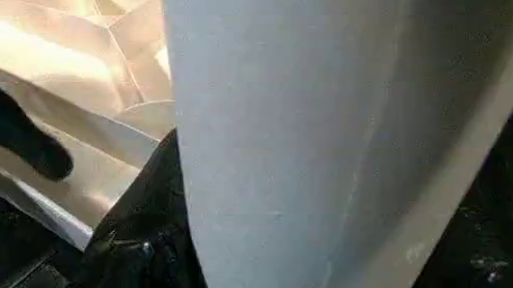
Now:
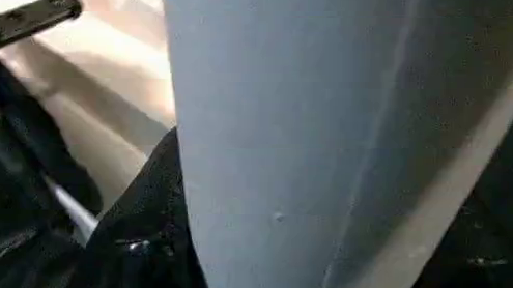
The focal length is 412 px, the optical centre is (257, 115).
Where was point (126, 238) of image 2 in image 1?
on the gripper
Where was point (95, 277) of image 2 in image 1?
on the gripper
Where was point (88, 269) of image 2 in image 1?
on the gripper
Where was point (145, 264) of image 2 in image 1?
on the gripper
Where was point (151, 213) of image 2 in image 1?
on the gripper
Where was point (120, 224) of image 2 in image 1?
on the gripper
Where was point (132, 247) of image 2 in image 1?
on the gripper
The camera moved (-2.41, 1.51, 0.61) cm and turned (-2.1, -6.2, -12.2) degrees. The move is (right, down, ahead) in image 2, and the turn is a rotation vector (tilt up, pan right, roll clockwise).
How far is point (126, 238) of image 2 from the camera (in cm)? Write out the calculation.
In image 1: it moves with the camera, so can't triangulate
Estimated depth: about 6.7 cm
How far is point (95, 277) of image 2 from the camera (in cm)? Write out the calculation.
In image 1: it moves with the camera, so can't triangulate
Estimated depth: about 6.2 cm
